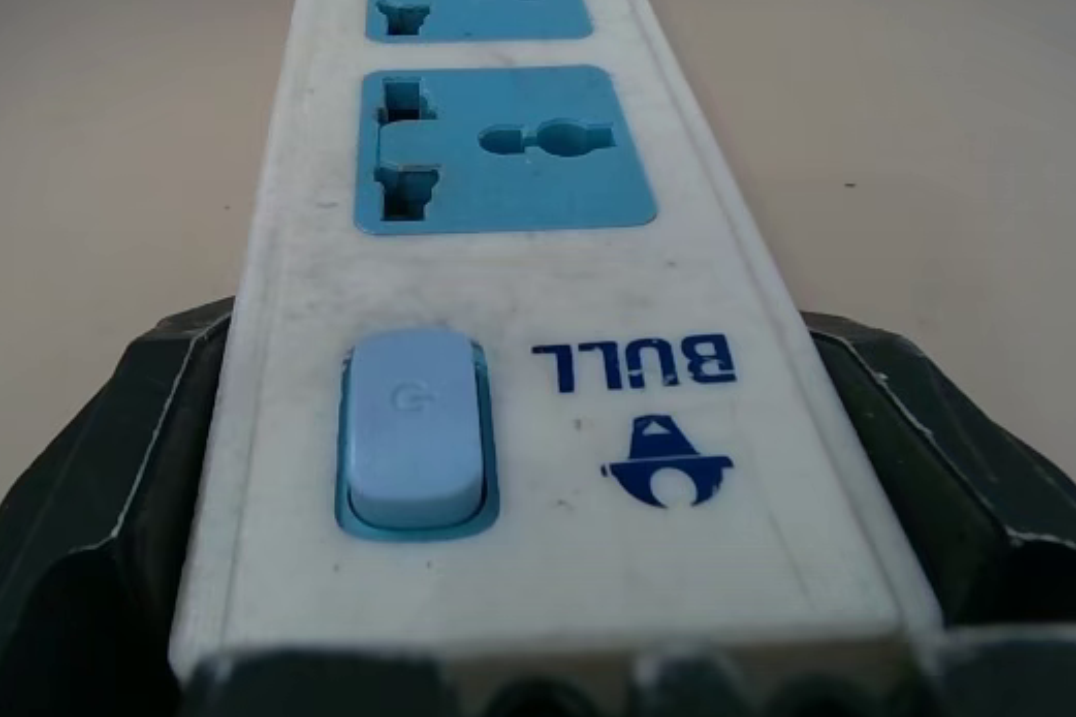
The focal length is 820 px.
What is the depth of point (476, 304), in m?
0.077
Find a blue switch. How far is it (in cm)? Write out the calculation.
Position in the image: (416, 482)
Endpoints: (417, 329), (417, 540)
Apparent span = 540 - 329 = 211 px
Real span: about 1.7 cm
Distance = focal length * real span / apparent span = 820 * 1.7 / 211 = 6.6 cm
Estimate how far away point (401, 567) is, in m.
0.060
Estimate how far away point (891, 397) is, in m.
0.071
